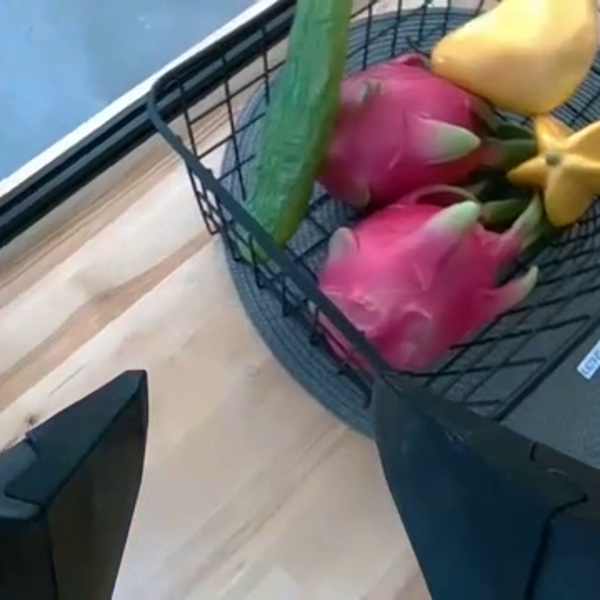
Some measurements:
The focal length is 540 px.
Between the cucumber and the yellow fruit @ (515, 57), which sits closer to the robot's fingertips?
The cucumber
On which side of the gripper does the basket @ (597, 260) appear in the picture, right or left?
Right
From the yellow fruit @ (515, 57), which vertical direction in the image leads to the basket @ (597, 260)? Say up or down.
Down
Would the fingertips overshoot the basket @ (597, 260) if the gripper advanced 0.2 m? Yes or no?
No
